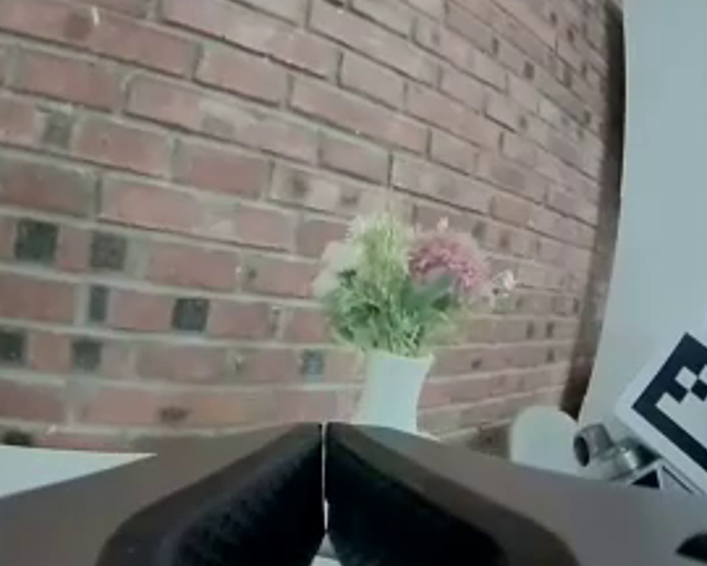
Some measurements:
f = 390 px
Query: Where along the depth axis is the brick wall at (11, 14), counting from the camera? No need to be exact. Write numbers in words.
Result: two hundred seventy-seven millimetres
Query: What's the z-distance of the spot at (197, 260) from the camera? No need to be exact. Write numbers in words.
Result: four hundred forty-nine millimetres
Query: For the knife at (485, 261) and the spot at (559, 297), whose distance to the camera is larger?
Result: no knife in view
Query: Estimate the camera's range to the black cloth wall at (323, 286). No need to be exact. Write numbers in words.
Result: black cloth wall not visible
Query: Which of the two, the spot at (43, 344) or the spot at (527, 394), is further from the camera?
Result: the spot at (527, 394)
